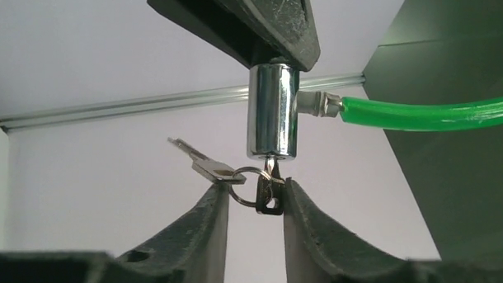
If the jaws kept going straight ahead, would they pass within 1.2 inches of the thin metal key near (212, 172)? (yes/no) Yes.
